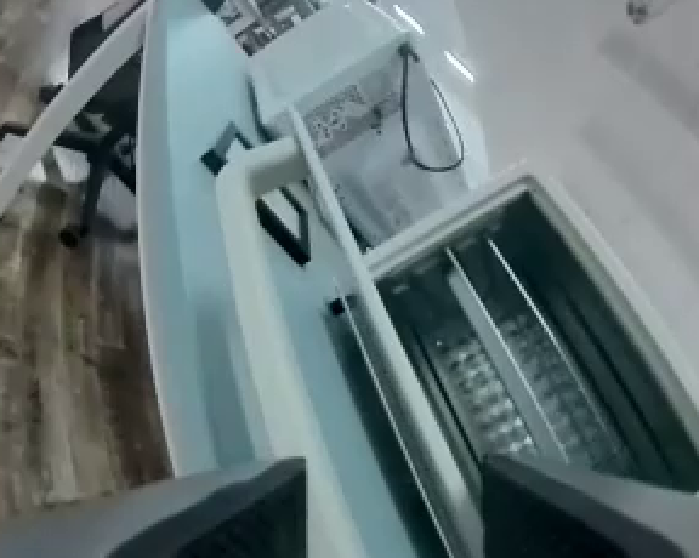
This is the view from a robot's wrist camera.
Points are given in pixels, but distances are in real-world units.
What is the direct line distance between the spot at (x=52, y=360) and the spot at (x=212, y=173)? A rough figure will do.
80 cm.
What is the direct line distance between the spot at (x=321, y=340) and the spot at (x=302, y=209)? A rough figure will do.
20 cm.
What is the direct line distance between the spot at (x=654, y=66) and the spot at (x=86, y=158)? A rough figure will do.
427 cm.
What depth would a depth sensor at the camera report for the spot at (x=302, y=209)? A rough figure will do.
47 cm.
